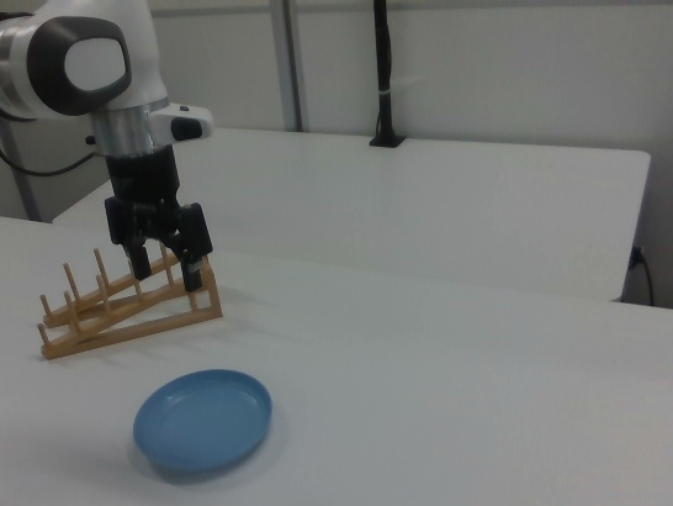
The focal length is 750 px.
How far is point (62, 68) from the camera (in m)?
0.680
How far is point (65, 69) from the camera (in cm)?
68.1
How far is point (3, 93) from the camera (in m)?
0.710
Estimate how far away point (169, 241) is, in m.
0.839
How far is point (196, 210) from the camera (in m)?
0.823
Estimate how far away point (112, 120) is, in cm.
77.7
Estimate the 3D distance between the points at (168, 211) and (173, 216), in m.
0.008
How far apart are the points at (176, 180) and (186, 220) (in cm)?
5.6
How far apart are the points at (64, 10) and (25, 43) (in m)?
0.055
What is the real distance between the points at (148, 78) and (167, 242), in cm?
17.8
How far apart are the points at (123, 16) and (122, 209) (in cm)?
23.2
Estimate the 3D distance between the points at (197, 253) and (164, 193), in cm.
7.6
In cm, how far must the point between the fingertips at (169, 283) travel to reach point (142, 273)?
4.5
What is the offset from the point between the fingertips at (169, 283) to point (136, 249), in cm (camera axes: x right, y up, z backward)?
-4.2, 4.1, -1.0
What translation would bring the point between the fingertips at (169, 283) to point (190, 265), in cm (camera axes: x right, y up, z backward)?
3.1, 1.9, 5.3
